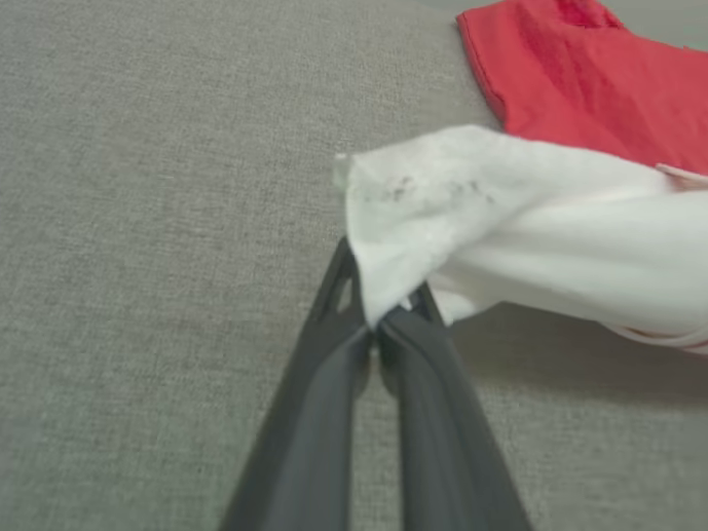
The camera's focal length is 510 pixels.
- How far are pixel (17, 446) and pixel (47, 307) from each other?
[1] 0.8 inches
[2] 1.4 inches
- [2]
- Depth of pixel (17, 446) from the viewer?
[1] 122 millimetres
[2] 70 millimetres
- [1]
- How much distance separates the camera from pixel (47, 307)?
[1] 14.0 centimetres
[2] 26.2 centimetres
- [1]
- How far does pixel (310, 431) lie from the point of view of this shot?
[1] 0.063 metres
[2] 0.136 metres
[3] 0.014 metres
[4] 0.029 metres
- [1]
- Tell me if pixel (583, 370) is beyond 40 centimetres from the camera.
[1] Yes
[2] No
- [2]
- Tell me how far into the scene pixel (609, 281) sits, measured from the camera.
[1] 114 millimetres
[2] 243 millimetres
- [1]
